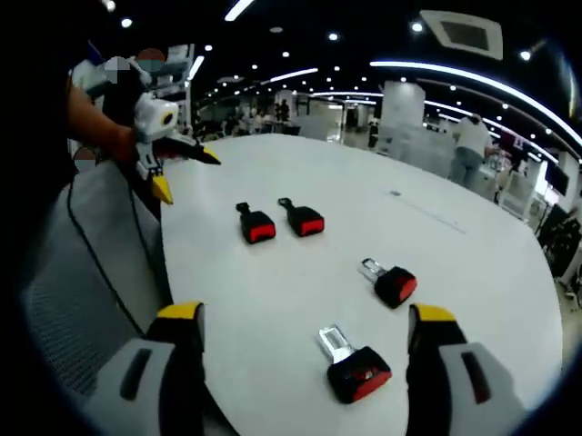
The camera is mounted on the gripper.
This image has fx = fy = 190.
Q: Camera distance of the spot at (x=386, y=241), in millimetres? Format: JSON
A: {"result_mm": 331}
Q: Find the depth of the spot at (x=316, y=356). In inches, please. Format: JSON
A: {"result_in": 6.2}
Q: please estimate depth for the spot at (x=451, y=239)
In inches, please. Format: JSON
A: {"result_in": 13.2}
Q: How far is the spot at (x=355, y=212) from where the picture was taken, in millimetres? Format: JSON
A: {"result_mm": 422}
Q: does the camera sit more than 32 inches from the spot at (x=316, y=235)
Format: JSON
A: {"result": false}
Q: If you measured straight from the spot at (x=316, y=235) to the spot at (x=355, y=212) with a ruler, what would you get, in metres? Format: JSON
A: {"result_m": 0.135}
